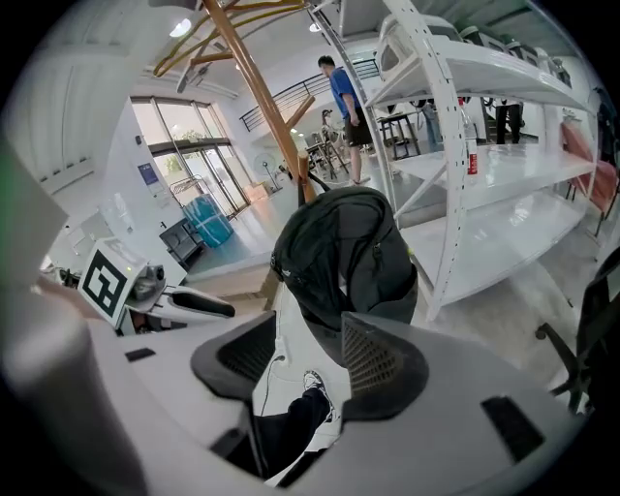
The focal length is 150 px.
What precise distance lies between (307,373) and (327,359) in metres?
0.130

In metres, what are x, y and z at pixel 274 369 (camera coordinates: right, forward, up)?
(-0.221, 0.702, -0.754)

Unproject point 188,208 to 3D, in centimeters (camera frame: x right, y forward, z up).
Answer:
(-209.1, 201.3, 60.0)

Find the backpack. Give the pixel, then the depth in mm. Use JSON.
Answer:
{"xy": [344, 256], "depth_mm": 298}

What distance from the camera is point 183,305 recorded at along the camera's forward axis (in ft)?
0.523

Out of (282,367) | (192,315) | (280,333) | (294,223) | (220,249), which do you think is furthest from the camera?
(220,249)

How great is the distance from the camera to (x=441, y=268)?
427mm

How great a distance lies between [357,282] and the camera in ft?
0.966

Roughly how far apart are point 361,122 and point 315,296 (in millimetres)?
1726

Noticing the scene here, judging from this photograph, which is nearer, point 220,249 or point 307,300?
point 307,300

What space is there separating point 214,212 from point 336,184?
2157 millimetres

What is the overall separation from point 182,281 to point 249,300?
1.661 metres

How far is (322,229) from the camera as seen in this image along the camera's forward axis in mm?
299

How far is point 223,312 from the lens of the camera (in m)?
0.195

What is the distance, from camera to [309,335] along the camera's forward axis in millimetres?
832

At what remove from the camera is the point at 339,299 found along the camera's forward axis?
32.6cm

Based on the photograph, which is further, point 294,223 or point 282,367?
point 282,367

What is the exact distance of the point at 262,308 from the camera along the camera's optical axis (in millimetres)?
1032
